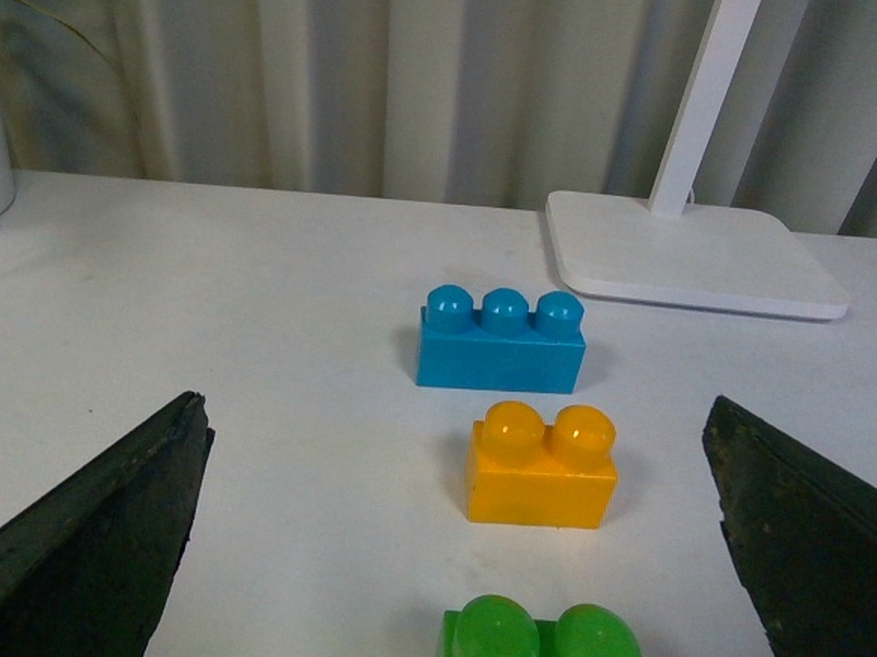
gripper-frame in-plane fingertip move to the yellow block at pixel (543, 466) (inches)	2.3 right and 5.4 down
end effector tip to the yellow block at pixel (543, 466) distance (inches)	7.6
